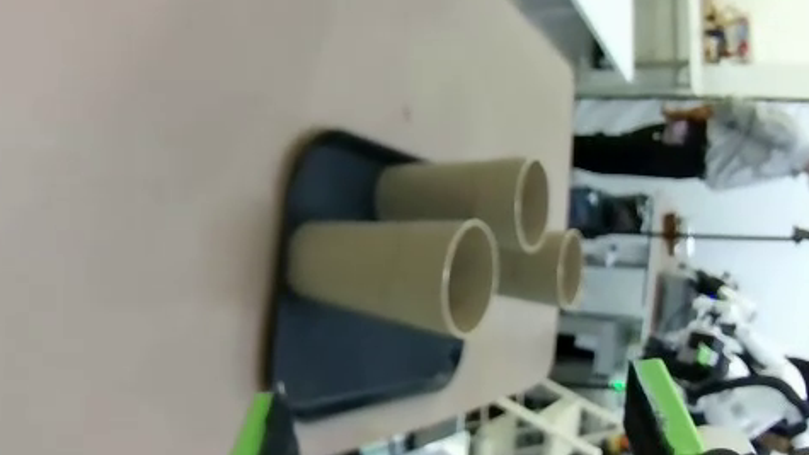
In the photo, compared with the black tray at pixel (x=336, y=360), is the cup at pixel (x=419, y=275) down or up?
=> up
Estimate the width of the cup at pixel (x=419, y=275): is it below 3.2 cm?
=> no
